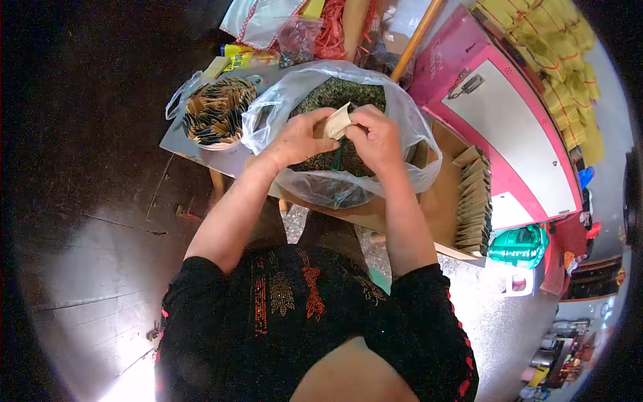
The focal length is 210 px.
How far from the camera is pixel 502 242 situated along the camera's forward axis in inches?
49.42

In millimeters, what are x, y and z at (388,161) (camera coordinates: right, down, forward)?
(86, -52, 276)

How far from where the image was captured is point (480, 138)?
659mm

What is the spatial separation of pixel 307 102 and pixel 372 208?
270 millimetres

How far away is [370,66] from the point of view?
0.766 m

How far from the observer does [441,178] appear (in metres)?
0.553

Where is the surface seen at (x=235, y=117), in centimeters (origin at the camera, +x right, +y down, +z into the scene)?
(-17.0, -15.0, 33.4)

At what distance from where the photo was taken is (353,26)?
0.454m

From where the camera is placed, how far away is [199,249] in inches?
9.26

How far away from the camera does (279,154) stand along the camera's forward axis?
0.911ft

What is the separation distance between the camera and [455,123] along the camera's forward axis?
0.622 metres

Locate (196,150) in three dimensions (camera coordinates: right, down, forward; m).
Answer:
(-0.310, -0.114, 0.406)

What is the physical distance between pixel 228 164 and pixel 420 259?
436 mm

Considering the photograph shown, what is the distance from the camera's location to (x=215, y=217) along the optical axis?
0.828 feet
